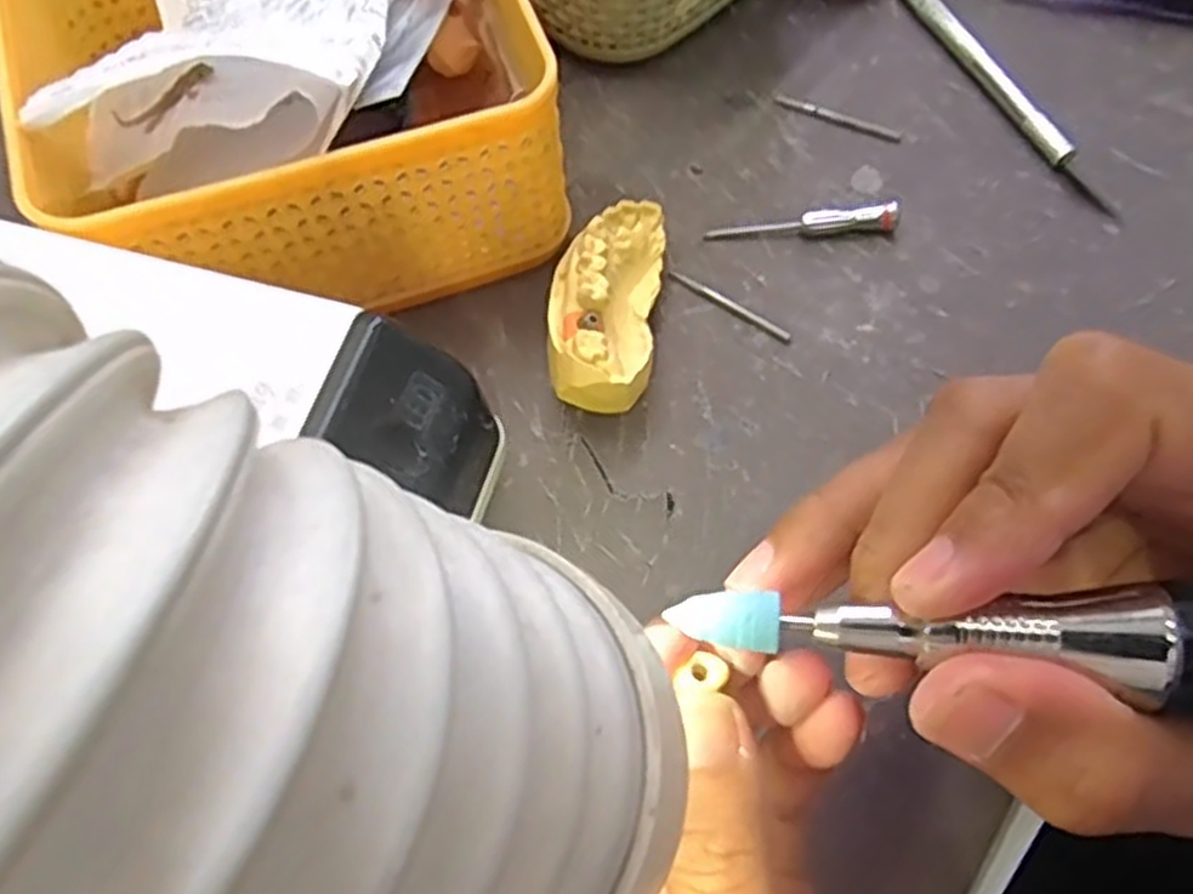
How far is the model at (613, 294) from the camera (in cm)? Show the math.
Opposite edges: (622, 200), (594, 415)
True size ≈ 6.1 cm
Apparent size = √((622 - 594)² + (415 - 200)²) = 217 px
Focal length ≈ 910 px
Distance from the camera = focal length × true size / apparent size = 910 × 6.1 / 217 = 25.6 cm
